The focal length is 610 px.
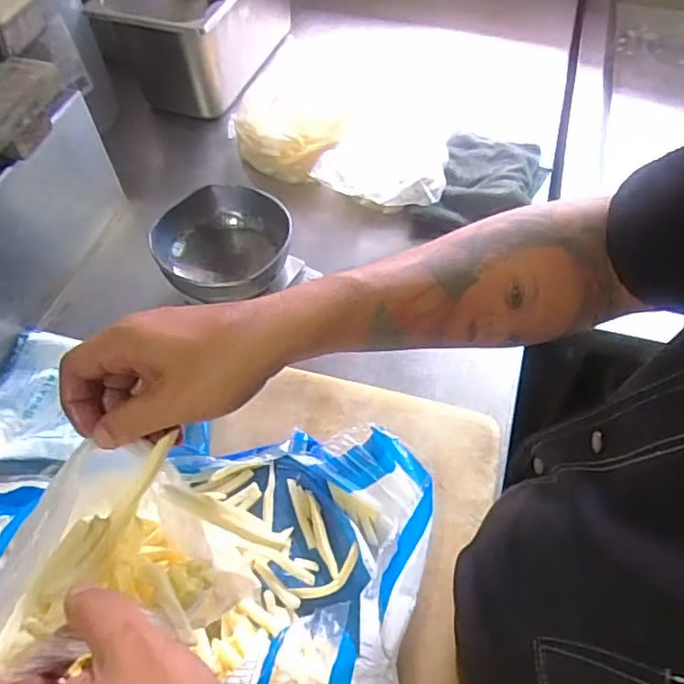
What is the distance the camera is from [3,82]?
1.915 ft

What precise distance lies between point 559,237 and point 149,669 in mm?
309

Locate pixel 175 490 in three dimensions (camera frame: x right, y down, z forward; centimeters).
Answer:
(-9.7, 8.6, 35.2)

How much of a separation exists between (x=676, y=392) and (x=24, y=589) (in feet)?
1.090

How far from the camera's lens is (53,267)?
660 mm

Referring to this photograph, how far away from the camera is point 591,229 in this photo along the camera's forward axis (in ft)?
1.196

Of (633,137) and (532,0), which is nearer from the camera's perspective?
(633,137)

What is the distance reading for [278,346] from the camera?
1.080 feet

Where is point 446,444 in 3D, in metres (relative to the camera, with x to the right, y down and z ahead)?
(0.096, 0.095, 0.559)

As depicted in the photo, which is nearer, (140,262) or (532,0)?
(140,262)

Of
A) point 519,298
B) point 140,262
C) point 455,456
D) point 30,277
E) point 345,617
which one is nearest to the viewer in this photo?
point 519,298

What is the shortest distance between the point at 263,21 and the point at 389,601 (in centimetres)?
78.7

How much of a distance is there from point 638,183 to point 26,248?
0.565 meters

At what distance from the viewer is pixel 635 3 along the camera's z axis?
3.349 feet

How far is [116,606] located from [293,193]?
61.3 cm

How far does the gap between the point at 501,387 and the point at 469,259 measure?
27.2cm

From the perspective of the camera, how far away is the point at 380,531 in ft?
1.648

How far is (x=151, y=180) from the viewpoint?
82.2 centimetres

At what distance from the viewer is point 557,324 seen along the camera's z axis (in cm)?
38.4

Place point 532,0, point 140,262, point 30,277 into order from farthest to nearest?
point 532,0 > point 140,262 > point 30,277

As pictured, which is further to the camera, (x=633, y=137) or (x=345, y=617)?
(x=633, y=137)

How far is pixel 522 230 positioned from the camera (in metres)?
0.367

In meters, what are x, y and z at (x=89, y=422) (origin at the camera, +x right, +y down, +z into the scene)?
(-0.144, 0.046, 0.346)
